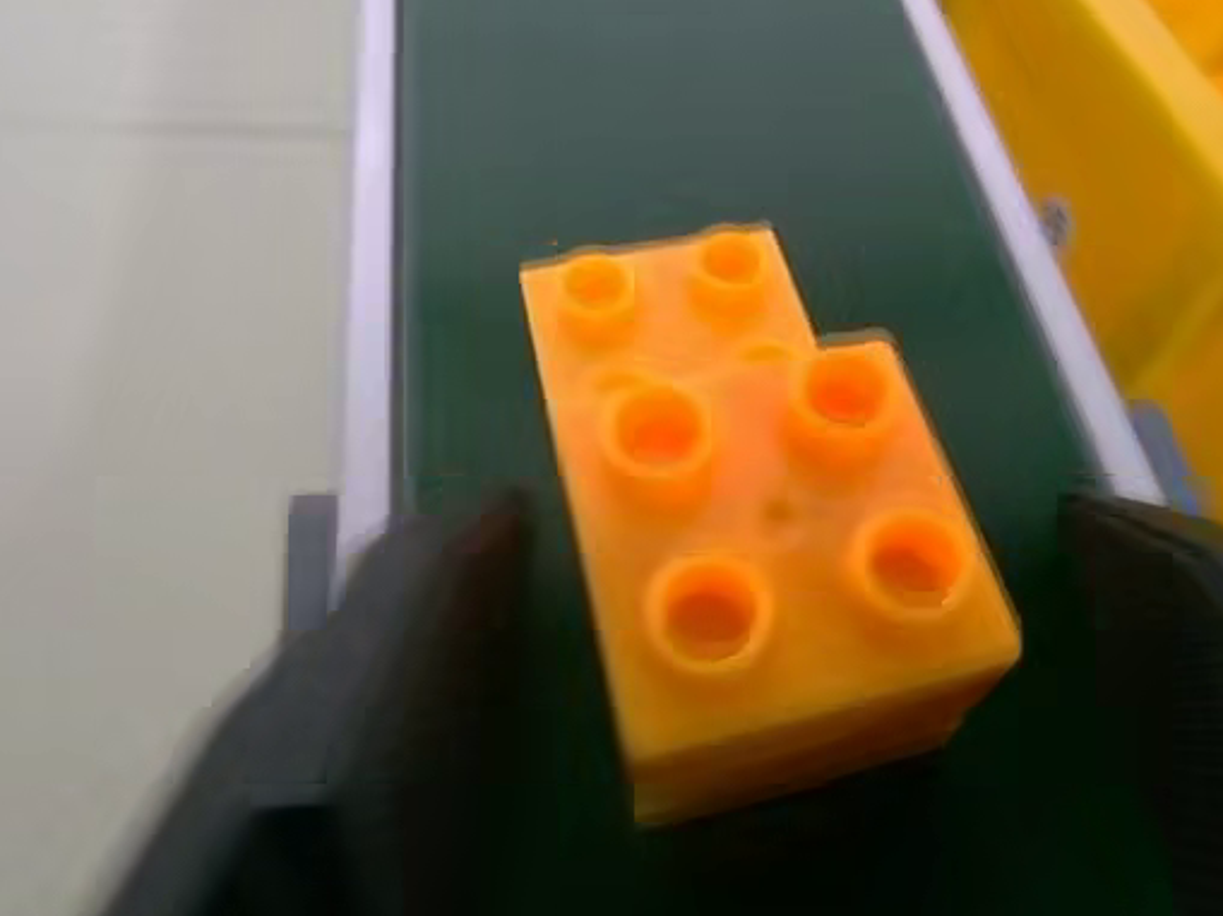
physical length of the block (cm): 6.0
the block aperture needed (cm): 3.6
